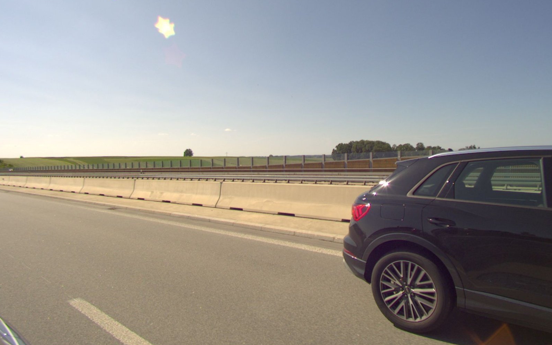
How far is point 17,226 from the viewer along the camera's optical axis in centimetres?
963

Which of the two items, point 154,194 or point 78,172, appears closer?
point 154,194

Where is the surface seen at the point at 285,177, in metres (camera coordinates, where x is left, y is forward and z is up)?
(-0.73, 26.83, -0.37)

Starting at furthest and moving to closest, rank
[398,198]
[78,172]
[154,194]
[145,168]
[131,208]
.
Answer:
1. [78,172]
2. [145,168]
3. [154,194]
4. [131,208]
5. [398,198]

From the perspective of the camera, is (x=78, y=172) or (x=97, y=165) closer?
(x=97, y=165)

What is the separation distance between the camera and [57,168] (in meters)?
69.7

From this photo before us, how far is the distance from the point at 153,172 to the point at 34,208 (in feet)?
97.8

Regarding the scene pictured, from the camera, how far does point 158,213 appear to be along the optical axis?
1130cm

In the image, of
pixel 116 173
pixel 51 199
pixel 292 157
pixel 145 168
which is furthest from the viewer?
pixel 116 173

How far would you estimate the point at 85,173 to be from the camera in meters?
58.9

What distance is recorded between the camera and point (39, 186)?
24738 millimetres

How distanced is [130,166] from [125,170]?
1400mm

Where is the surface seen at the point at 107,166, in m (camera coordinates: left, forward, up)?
(25.59, 53.25, 0.85)

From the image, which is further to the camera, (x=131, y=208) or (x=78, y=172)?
(x=78, y=172)

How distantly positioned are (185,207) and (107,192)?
7.46 metres

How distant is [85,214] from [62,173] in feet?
214

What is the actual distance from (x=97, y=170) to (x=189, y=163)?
25978mm

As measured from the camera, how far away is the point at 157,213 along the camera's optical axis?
1135 centimetres

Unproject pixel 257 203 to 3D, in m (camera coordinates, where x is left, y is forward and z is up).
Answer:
(0.53, 9.94, -0.87)

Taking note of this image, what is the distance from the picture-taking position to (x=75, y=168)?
6294cm

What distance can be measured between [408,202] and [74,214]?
38.4ft

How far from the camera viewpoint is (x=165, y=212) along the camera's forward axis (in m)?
11.3

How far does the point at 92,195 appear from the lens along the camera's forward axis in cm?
1788
